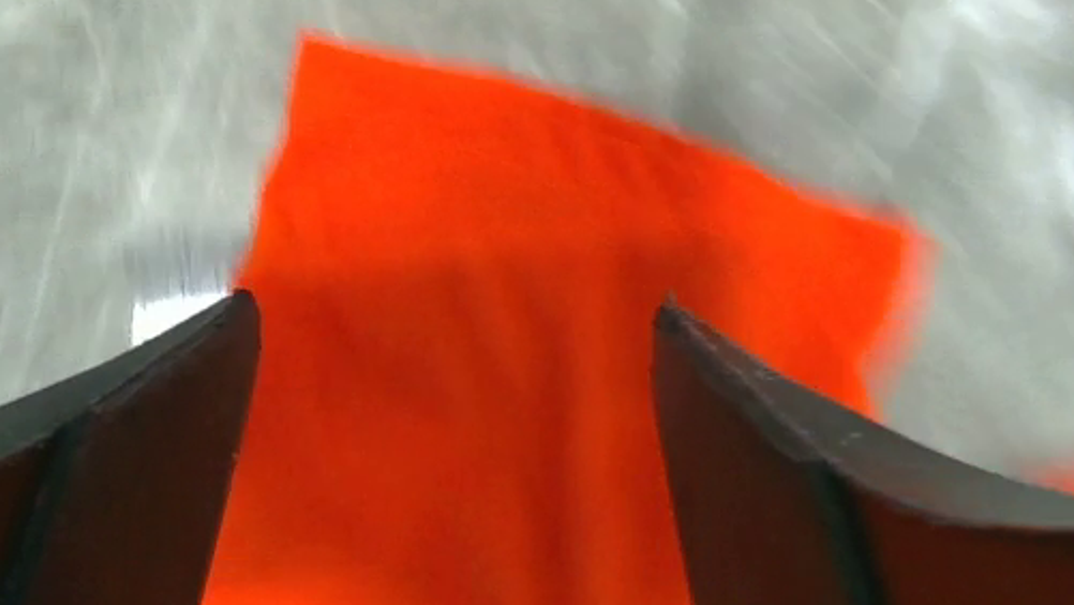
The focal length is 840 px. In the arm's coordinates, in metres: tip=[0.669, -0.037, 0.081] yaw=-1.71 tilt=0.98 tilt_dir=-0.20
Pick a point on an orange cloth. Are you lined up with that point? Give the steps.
Orange cloth: pixel (449, 550)
Going straight down, the gripper lands at: (441, 317)
Error right in the picture ~ 0.002 m
Error up in the picture ~ -0.053 m
Picture right, in the arm's axes = (cos(yaw), sin(yaw)) = (cos(-1.71), sin(-1.71)) = (-0.139, -0.990)
Picture up, in the arm's axes = (-sin(yaw), cos(yaw)) = (0.990, -0.139)
Move = error right * picture right + error up * picture up = 0.002 * (-0.139, -0.990) + (-0.053) * (0.990, -0.139) = (-0.053, 0.005) m
Goal = tip + move = (0.669, -0.037) + (-0.053, 0.005) = (0.616, -0.032) m
Distance to move = sqrt((-0.053)**2 + 0.005**2) = 0.053 m
Lined up (within 0.02 m)? 0.053 >= 0.02, so no
